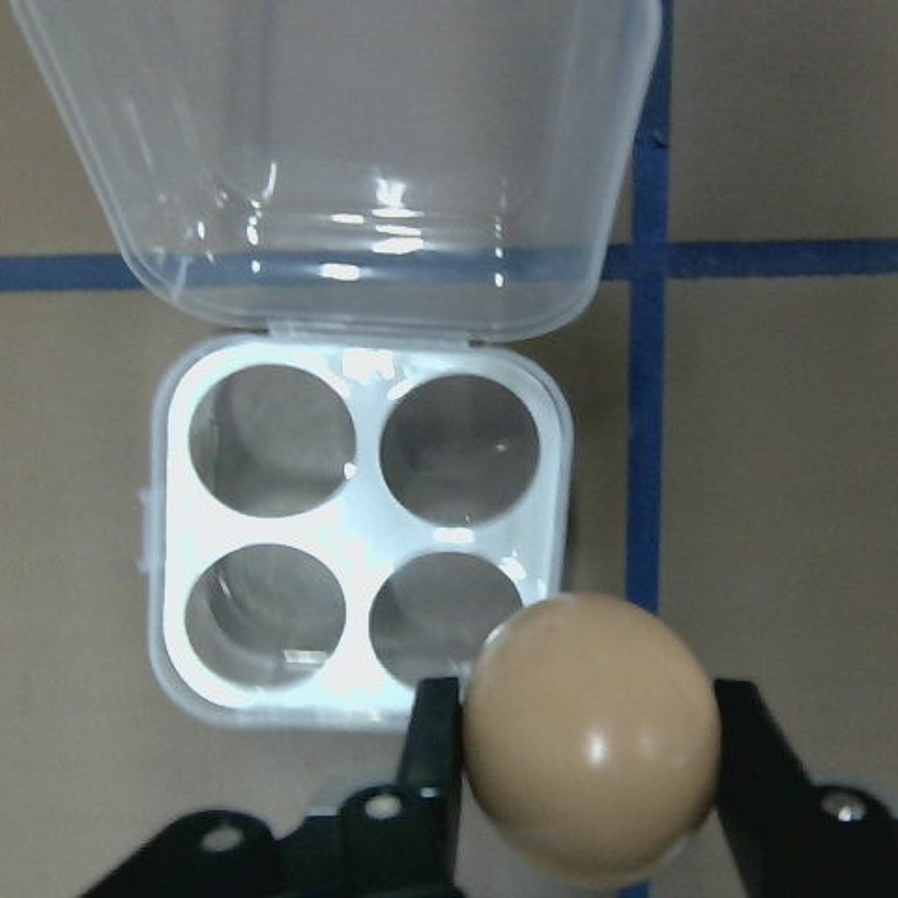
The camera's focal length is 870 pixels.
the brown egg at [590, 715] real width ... 1.7 inches.
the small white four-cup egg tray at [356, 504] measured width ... 4.2 inches.
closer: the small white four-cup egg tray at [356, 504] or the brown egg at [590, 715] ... The brown egg.
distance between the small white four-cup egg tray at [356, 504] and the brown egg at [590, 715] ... 4.1 inches.
